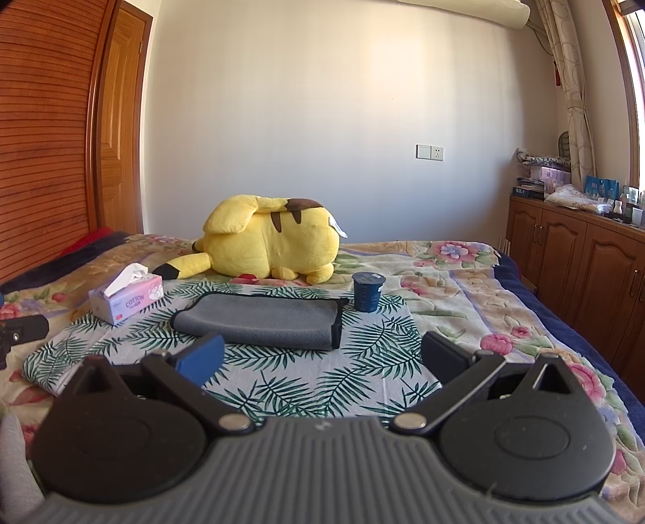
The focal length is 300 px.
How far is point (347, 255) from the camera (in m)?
0.97
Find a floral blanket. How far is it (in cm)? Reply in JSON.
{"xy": [453, 295], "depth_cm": 71.0}
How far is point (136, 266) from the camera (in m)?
0.54
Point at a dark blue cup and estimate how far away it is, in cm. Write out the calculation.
Position in the image: (368, 284)
Endpoints: (368, 272), (368, 312)
Apparent span = 312 - 272 = 40 px
Actual span ≈ 8.0 cm
Depth = focal length · actual span / apparent span = 300 · 8.0 / 40 = 60.0 cm
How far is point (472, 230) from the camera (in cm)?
171.0
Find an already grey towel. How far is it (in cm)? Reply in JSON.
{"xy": [245, 319], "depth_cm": 51.5}
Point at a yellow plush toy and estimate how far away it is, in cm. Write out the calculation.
Position in the image: (261, 237)
Endpoints: (248, 274), (251, 195)
Apparent span = √((251 - 248)² + (274 - 195)²) = 79 px
Actual span ≈ 21.5 cm
Depth = focal length · actual span / apparent span = 300 · 21.5 / 79 = 81.6 cm
